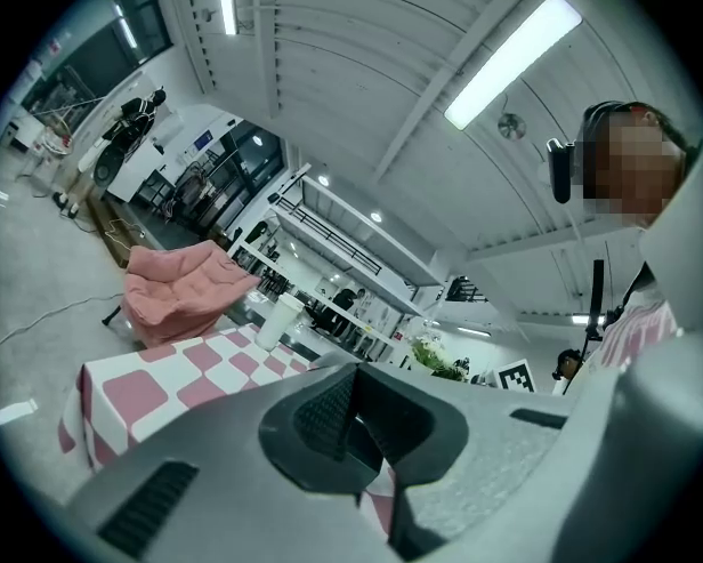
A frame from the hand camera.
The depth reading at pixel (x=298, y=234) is 1.82 m.
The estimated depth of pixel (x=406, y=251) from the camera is 1.74 m.
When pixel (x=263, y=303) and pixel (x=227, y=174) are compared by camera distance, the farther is pixel (x=227, y=174).
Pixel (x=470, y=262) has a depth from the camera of 2.46 m.
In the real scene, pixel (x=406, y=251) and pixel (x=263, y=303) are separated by 1.58 m, point to point.
